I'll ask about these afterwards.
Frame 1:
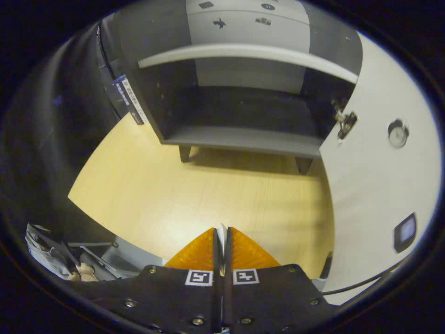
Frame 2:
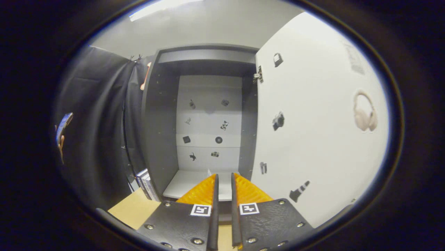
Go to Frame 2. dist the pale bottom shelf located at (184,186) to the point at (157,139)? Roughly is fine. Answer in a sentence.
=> The direct distance between the pale bottom shelf located at (184,186) and the point at (157,139) works out to 27 cm.
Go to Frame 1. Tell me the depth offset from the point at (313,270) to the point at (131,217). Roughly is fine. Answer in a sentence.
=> The distance from the camera to the point at (131,217) exceeds that to the point at (313,270) by 9 cm.
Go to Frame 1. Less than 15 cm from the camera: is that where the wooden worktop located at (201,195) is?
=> Nope
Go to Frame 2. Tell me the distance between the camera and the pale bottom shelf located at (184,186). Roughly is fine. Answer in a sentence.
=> The image puts the pale bottom shelf located at (184,186) at a depth of 44 cm.
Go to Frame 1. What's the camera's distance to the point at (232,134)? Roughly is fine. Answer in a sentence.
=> Seen from the camera, the point at (232,134) lies at a depth of 30 cm.
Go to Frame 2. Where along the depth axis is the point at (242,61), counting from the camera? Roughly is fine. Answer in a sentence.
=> The depth at the point at (242,61) is 35 cm.
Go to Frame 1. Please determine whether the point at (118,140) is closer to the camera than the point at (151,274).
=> Nope
